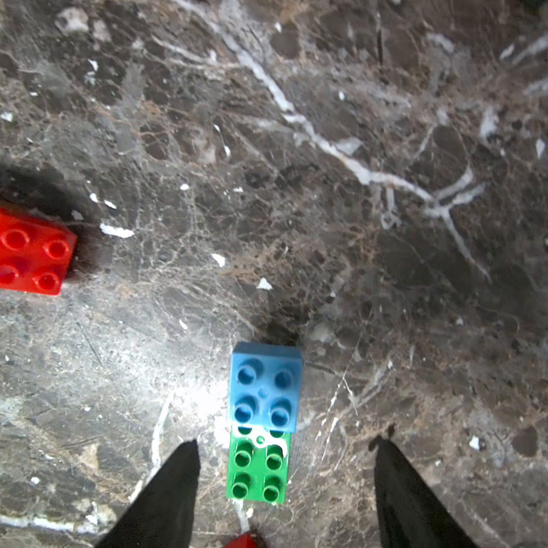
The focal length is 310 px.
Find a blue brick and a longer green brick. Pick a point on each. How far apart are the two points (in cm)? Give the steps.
Blue brick: pixel (266, 386), depth: about 13.6 cm
Longer green brick: pixel (258, 469), depth: about 15.6 cm
Gap across the image: about 4.6 cm
Depth gap = 15.6 - 13.6 = 2.0 cm
Distance = sqrt(gap across the image^2 + depth gap^2) = sqrt(4.6^2 + 2.0^2) = 5.0 cm
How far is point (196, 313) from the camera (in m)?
0.174
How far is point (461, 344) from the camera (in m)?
0.175
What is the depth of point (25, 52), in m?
0.162
